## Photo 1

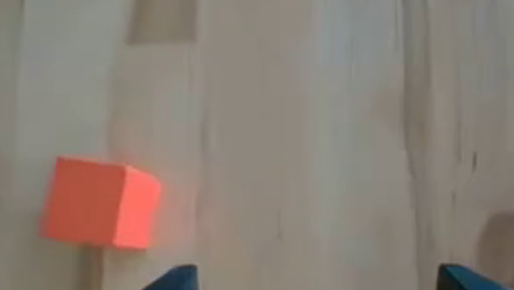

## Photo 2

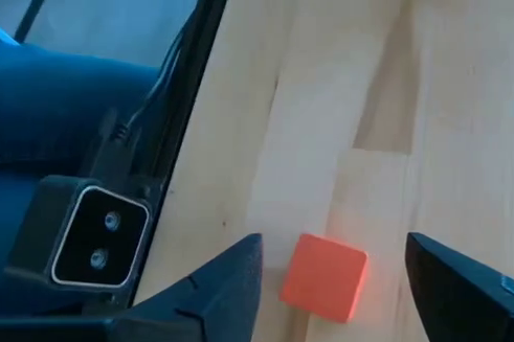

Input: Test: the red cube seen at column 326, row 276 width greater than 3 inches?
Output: No.
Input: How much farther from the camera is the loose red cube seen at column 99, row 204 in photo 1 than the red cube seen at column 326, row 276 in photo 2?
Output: 2.8 inches.
